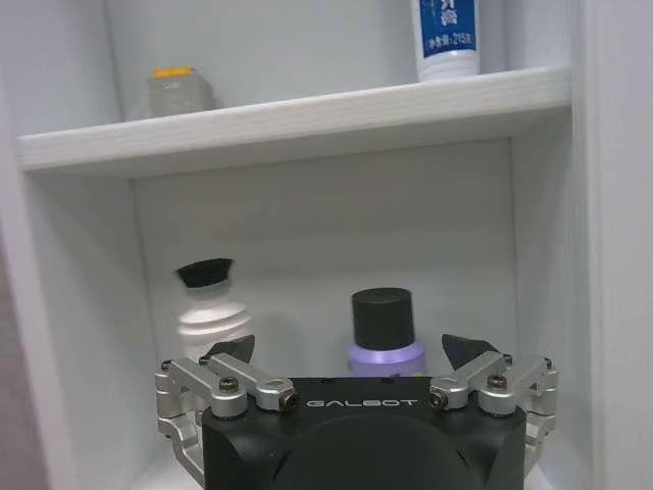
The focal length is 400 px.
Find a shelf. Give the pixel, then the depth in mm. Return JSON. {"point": [306, 117], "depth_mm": 179}
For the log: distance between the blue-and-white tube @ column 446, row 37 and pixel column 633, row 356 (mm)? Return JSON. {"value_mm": 175}
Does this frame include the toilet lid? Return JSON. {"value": false}
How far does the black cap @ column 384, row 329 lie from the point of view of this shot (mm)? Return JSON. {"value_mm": 207}
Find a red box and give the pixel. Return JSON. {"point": null}
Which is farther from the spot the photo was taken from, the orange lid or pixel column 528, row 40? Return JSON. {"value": "orange lid"}
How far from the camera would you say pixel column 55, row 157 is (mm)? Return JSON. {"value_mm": 197}
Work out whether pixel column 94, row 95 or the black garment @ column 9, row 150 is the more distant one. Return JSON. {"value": null}
